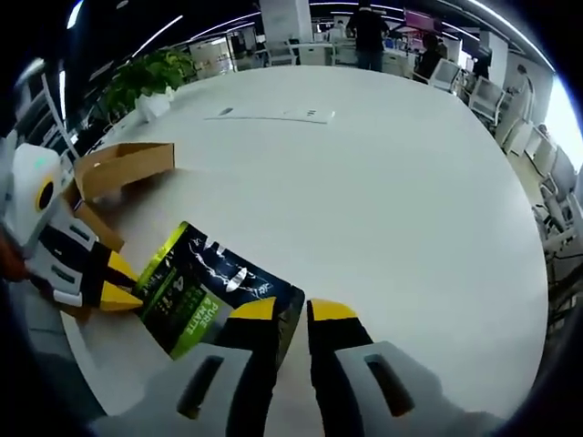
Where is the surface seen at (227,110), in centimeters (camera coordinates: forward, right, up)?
(39.7, -15.7, 25.4)

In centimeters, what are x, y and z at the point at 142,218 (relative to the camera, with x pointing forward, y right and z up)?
(21.4, -21.4, -0.4)

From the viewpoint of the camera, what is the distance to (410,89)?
43.6 cm

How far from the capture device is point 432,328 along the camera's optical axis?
10.2 cm

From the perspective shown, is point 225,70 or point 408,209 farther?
point 225,70

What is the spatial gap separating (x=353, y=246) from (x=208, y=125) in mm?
386

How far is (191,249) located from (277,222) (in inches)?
3.52

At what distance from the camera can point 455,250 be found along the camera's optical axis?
13.6 centimetres

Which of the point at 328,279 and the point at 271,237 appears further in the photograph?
the point at 271,237

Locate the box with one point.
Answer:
(122,168)

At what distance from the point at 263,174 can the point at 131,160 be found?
17.8 cm

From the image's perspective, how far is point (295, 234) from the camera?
0.17 metres

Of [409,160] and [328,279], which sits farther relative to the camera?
[409,160]

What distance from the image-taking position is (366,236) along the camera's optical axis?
16.2 centimetres

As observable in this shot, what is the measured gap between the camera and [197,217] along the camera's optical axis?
0.20 meters

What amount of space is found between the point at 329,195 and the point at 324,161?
5.8 centimetres

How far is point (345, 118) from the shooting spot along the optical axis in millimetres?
299

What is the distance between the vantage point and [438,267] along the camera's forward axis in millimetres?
131
